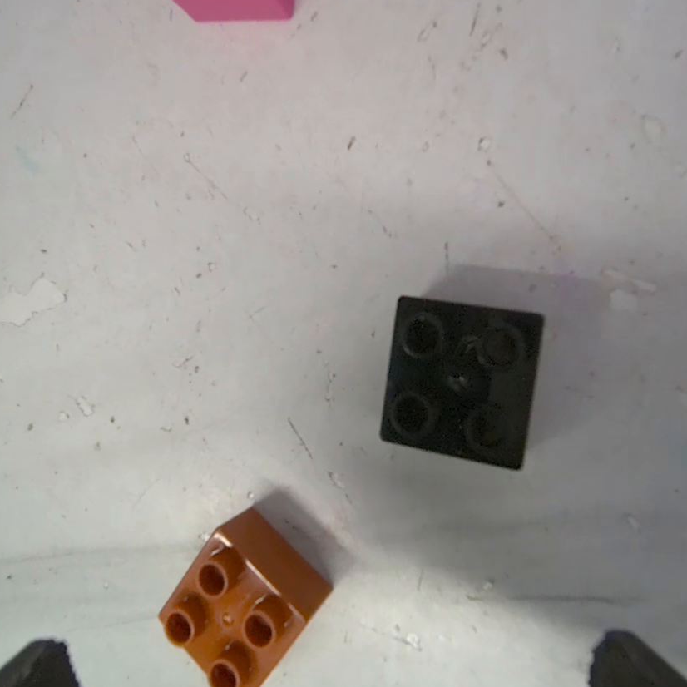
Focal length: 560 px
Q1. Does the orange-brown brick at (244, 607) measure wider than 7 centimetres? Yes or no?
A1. no

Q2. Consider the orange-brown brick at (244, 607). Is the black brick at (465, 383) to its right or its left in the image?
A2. right

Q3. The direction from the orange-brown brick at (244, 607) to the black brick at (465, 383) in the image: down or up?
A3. up

